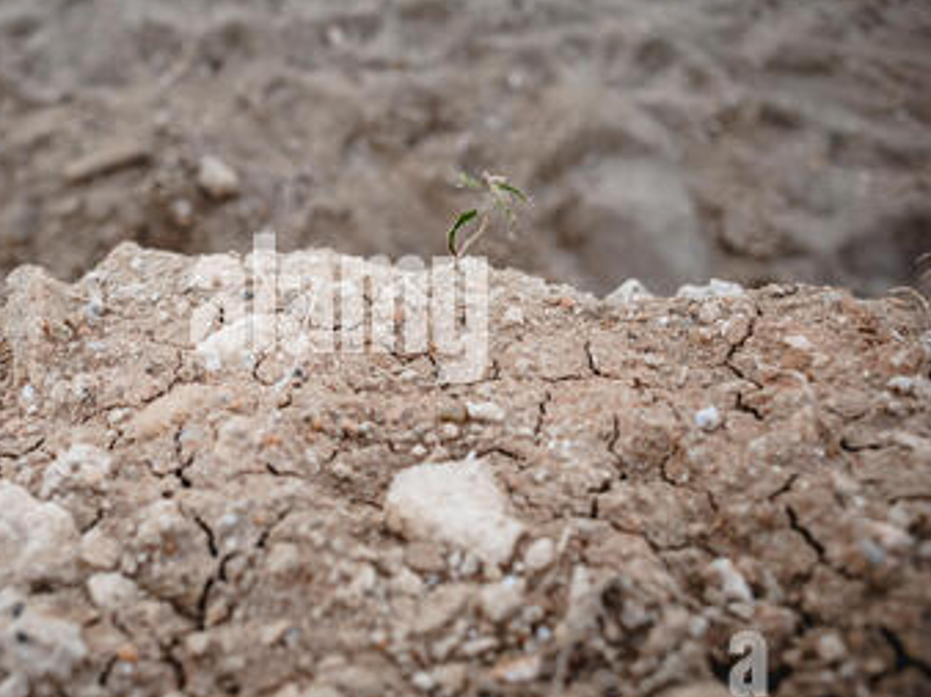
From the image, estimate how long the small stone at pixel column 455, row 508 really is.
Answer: about 0.048 m
